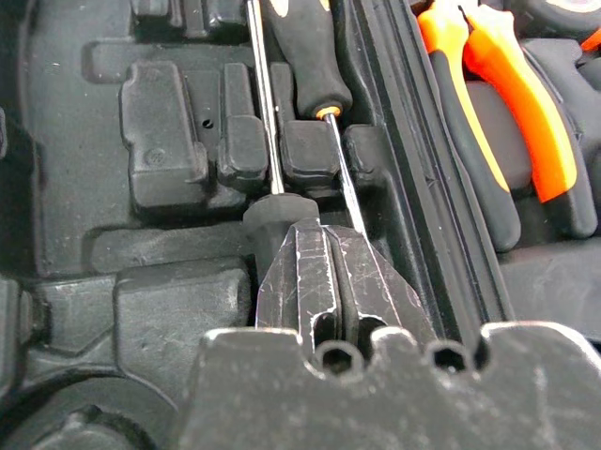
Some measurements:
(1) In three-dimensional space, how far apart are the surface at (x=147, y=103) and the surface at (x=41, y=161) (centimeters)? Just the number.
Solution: 4.1
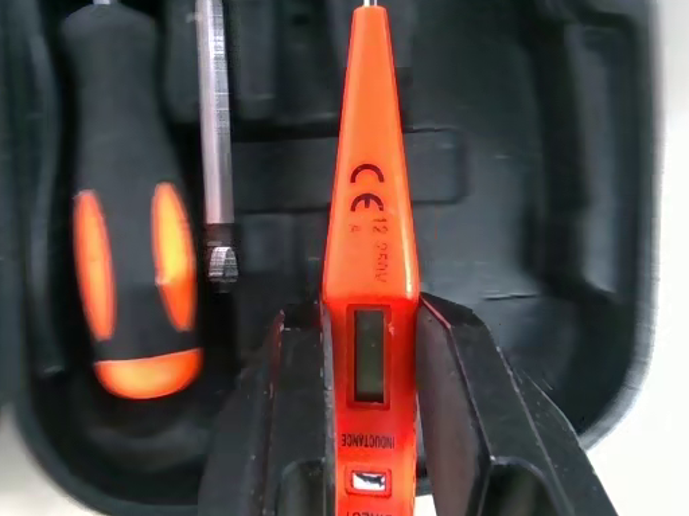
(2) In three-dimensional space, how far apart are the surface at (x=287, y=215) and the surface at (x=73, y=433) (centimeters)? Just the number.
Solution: 6.6
